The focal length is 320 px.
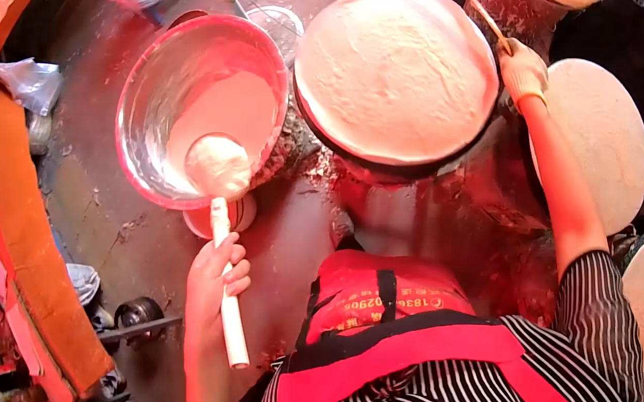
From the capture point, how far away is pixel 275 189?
1.42 metres

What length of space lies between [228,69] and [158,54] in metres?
0.22

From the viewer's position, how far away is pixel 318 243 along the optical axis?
140.4 cm

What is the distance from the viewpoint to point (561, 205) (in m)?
0.31

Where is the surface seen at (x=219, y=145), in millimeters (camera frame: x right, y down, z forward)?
(-151, -81, 442)

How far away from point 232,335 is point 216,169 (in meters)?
0.24

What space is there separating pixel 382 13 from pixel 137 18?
77.30 inches

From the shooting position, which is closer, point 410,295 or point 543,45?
point 410,295

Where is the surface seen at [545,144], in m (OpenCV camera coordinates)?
(0.300, -0.075, 0.342)

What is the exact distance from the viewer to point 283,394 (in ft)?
0.80

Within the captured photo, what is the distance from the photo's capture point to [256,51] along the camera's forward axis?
0.76 metres

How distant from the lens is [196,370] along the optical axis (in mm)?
297

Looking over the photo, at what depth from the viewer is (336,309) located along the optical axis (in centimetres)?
47.7

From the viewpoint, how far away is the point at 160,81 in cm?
88.4

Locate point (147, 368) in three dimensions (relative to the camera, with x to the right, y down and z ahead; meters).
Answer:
(-1.130, 1.068, 1.576)

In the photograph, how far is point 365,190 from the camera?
1.34 m

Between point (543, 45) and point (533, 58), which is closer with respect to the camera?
point (533, 58)

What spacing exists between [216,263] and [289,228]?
1.08 meters

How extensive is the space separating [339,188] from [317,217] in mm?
166

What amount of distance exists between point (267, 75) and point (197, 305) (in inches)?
25.93
